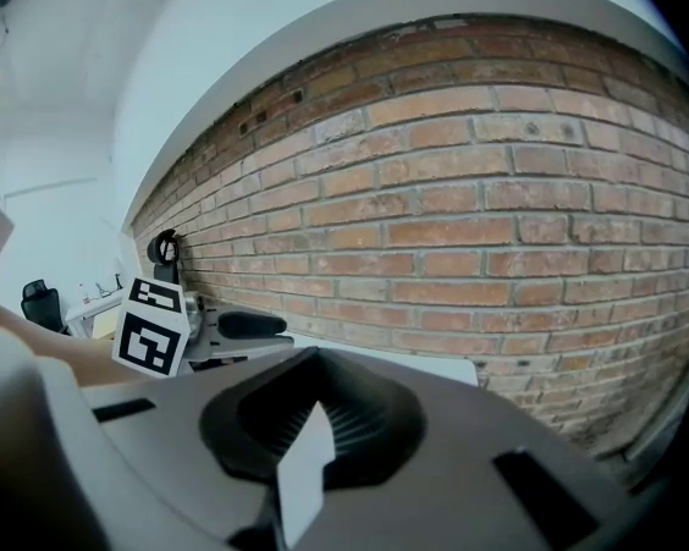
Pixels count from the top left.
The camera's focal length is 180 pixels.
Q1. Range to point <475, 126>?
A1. 8.5 inches

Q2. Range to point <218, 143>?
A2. 16.5 inches

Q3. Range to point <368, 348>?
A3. 17.5 inches

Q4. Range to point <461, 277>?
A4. 12.3 inches

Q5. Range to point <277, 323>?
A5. 10.7 inches

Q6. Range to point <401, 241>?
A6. 13.2 inches

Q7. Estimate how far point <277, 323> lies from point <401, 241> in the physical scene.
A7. 10.1 inches

